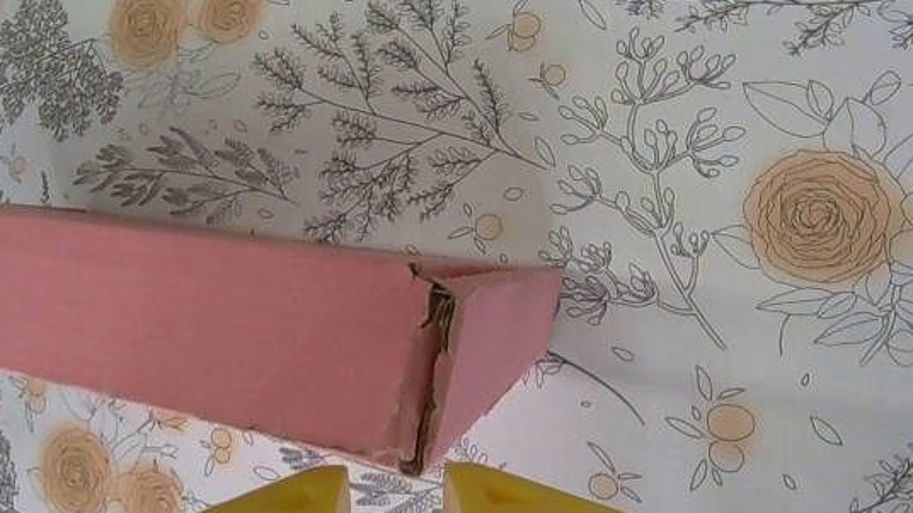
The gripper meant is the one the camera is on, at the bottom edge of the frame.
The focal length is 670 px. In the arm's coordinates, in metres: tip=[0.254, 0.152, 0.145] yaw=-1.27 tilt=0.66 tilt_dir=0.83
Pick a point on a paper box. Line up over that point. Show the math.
Paper box: at (130, 319)
Spot straight below the gripper: (539, 393)
Error right in the image ≈ -0.056 m
Error up in the image ≈ 0.026 m
Image right, in the arm's axes = (cos(yaw), sin(yaw)) = (cos(-1.27), sin(-1.27)) = (0.296, -0.955)
Image up, in the arm's axes = (-sin(yaw), cos(yaw)) = (0.955, 0.296)
Move = error right × image right + error up × image up = -0.056 × (0.296, -0.955) + 0.026 × (0.955, 0.296) = (0.008, 0.061) m
New position = tip + move = (0.254, 0.152) + (0.008, 0.061) = (0.262, 0.213) m
Length of the move = √(0.008² + 0.061²) = 0.062 m
Lined up before moving (within 0.02 m)? 0.062 ≥ 0.02, so no
